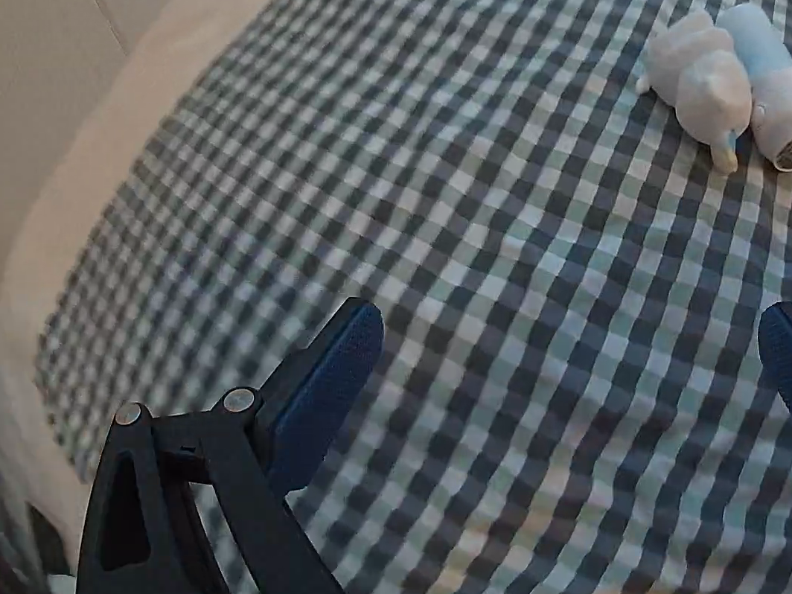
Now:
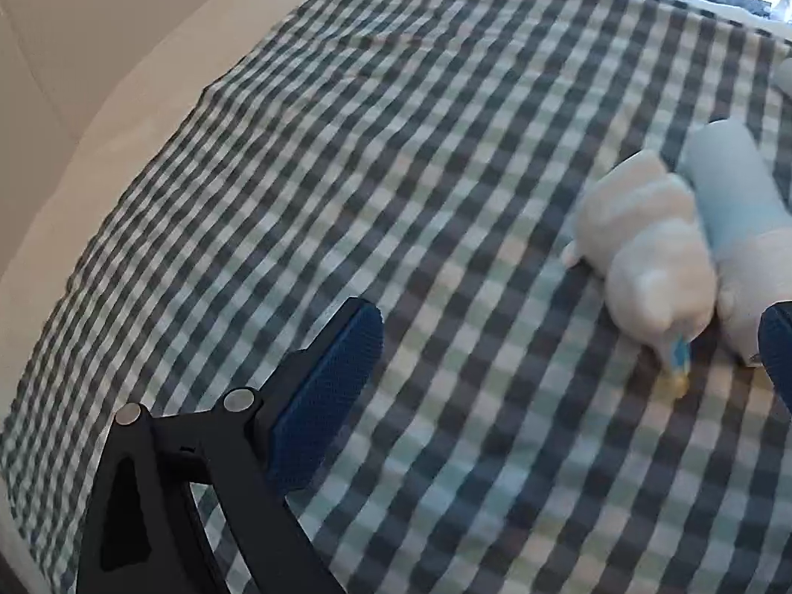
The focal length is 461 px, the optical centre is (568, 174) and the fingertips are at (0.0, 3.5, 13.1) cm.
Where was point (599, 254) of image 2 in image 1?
[666, 78]
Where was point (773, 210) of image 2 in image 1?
[786, 58]
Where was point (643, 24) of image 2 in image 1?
out of view
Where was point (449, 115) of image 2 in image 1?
out of view
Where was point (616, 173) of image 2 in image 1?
[677, 25]
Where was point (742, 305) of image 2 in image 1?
[768, 118]
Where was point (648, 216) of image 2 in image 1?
[703, 48]
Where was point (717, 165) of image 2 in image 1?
[743, 29]
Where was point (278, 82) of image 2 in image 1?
out of view
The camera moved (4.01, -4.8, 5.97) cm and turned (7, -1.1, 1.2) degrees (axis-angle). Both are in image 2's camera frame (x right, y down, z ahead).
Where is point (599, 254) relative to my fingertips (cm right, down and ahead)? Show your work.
Same point in image 1: (666, 78)
Lens distortion: small
With the camera's turn undone = (666, 78) rotated by (-7, 1.1, -1.2) degrees = (672, 133)
Shift in y = 133 - 254 = -121 px
Pixels from centre = 133 - 174 = -41 px
Depth = (focal length × move down - pixels from centre × move ahead) / shift = (461 × (-4.8) - (-41) × 5.97) / (-121) = (-2212.8 - (-244.77)) / (-121) = -1968.03 / (-121) = 16.3 cm
Right of the camera = (x - centre x) × depth / focal length = (599 - 568) × 16.3 / 461 = 1.1 cm
Down from the camera = (y - centre y) × depth / focal length = (254 - 174) × 16.3 / 461 = 2.8 cm
Offset = (right, down, depth) - fingertips = (1.1, 2.8, 16.3) - (0.0, 3.5, 13.1) = (1.1, -0.7, 3.2) cm
Between the fingers? no
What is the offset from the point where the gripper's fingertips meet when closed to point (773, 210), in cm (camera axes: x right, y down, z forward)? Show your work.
Same point in image 1: (786, 58)
Lens distortion: too large to triangulate
Depth ≈ 15.4 cm
Right of the camera ≈ 7.4 cm
Down from the camera ≈ 1.3 cm
Offset = (right, down, depth) - fingertips = (7.4, 1.3, 15.4) - (0.0, 3.5, 13.1) = (7.4, -2.2, 2.3) cm
Between the fingers? no
